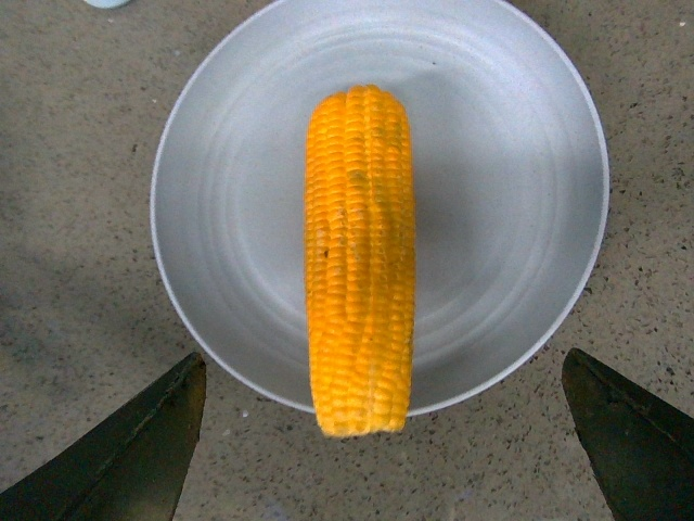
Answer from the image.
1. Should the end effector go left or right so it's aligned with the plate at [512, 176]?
right
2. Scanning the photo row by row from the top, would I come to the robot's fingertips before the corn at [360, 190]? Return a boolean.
false
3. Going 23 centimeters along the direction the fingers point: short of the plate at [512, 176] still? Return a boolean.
false
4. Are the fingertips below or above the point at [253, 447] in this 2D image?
above
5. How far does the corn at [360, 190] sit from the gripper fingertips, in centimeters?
10
